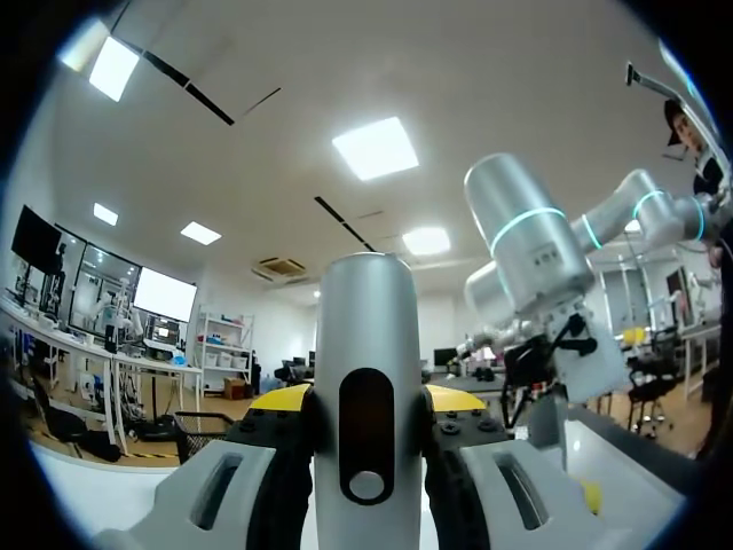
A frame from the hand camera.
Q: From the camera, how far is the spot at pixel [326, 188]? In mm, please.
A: roughly 2418 mm
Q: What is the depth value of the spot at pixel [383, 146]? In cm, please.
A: roughly 179.9 cm
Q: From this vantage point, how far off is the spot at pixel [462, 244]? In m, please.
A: roughly 3.468 m
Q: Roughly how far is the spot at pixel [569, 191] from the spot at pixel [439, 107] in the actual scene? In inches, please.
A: roughly 76.5 in
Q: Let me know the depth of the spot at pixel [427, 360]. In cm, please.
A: roughly 463.0 cm
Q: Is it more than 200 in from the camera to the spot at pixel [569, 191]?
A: no
